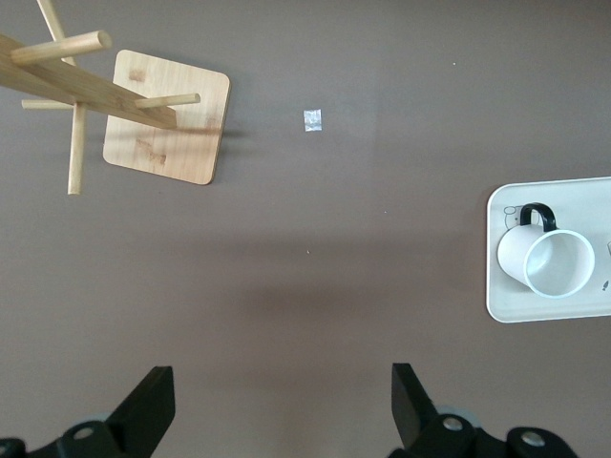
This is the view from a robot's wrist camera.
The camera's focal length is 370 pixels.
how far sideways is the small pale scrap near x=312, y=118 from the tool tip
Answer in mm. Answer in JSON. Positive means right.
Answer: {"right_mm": 16}
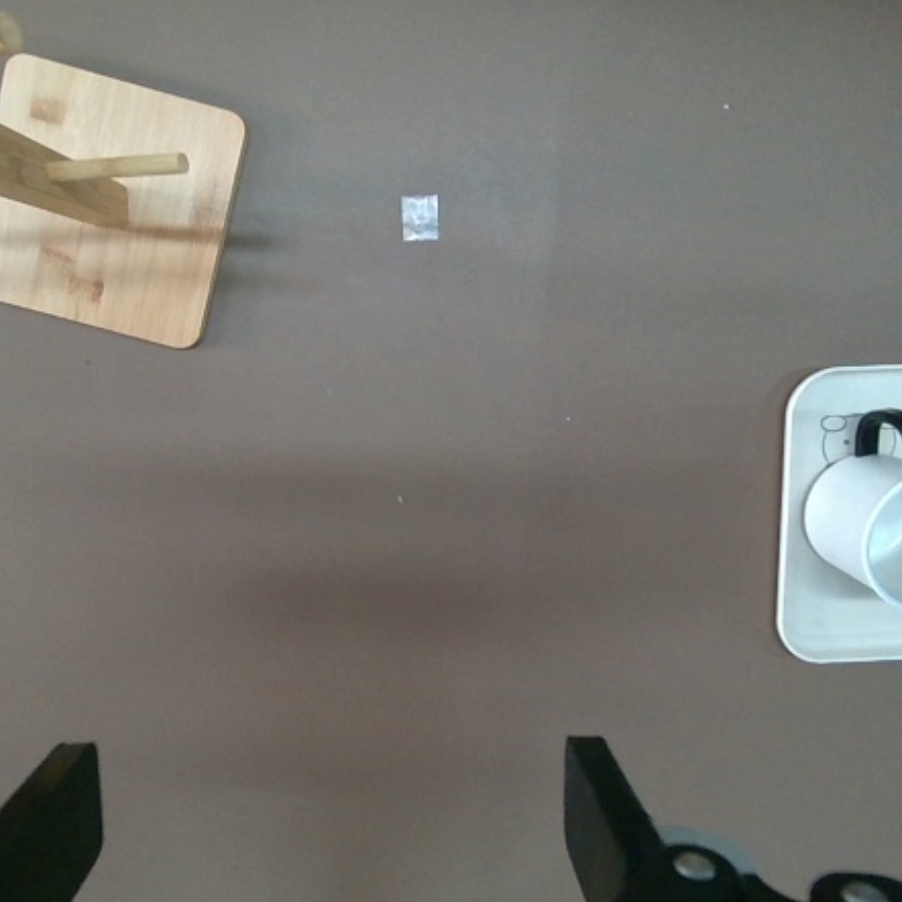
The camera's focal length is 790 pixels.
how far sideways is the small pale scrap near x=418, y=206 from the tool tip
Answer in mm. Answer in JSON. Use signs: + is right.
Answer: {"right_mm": 31}
